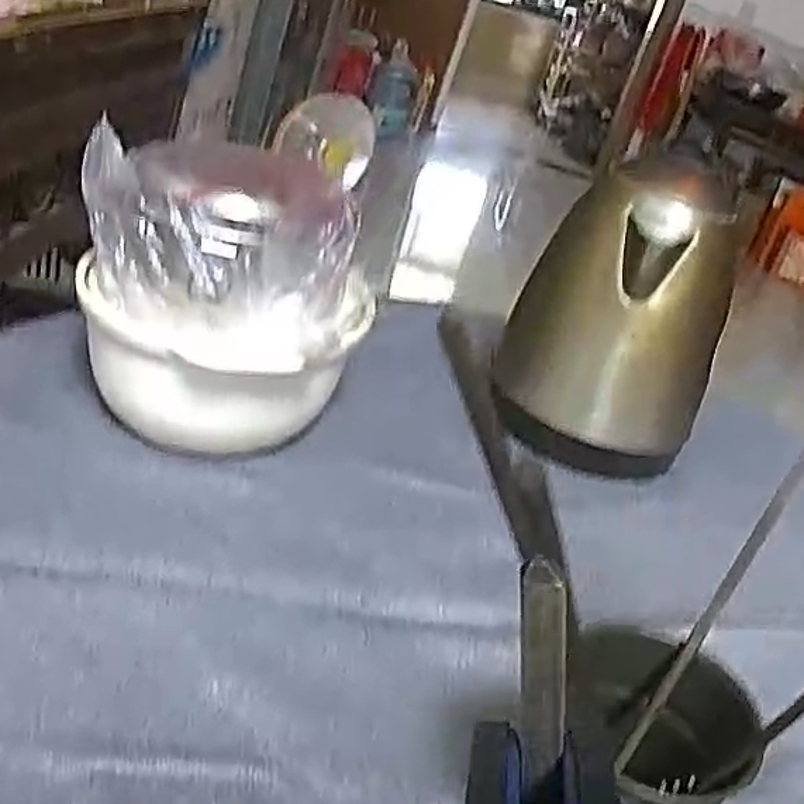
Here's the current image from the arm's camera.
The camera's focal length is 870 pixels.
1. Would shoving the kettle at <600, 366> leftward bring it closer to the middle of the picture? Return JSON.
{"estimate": "yes"}
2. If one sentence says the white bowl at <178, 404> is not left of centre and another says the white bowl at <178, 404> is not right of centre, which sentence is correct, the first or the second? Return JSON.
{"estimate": "the second"}
